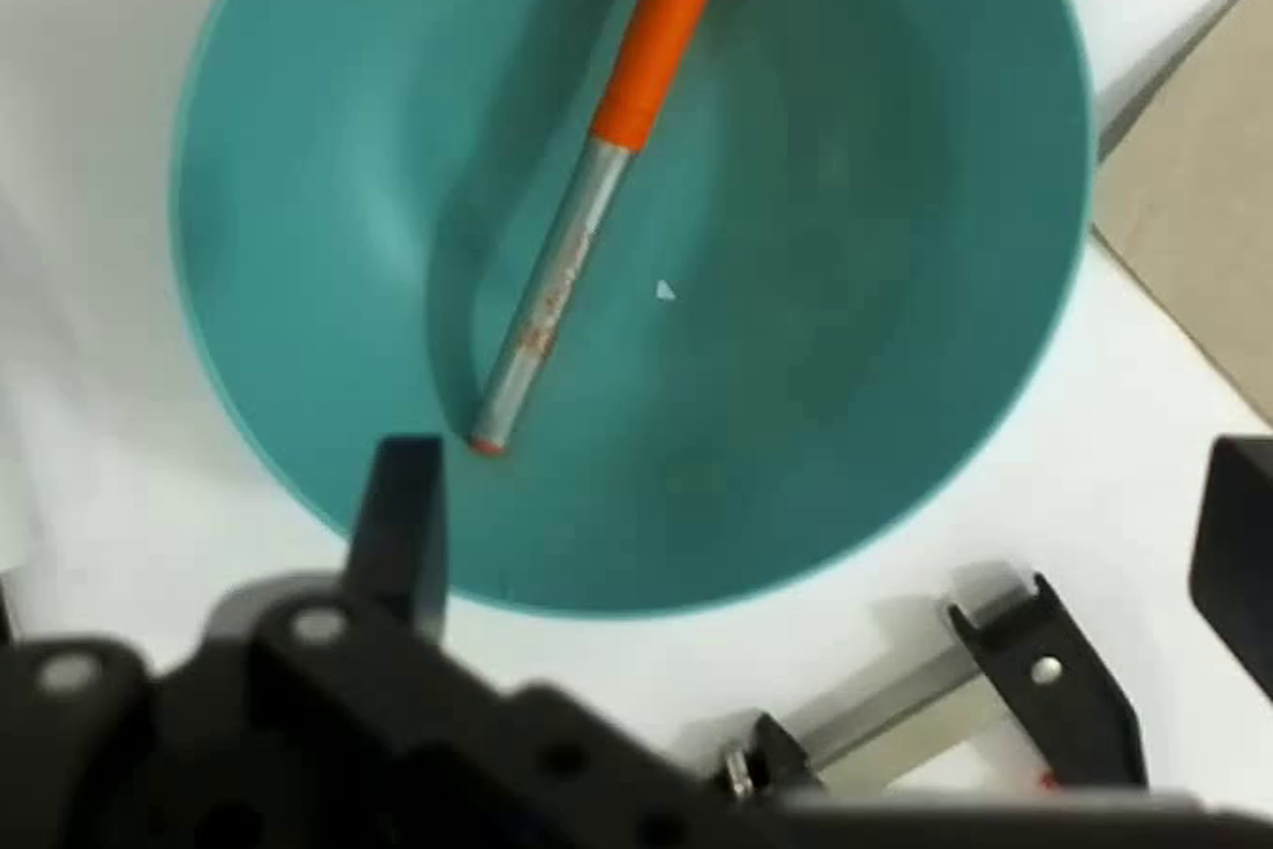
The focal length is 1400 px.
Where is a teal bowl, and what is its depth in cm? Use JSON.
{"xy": [843, 236], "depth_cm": 32.2}
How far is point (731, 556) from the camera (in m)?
0.30
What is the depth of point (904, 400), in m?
0.30
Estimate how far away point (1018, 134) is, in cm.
27.9
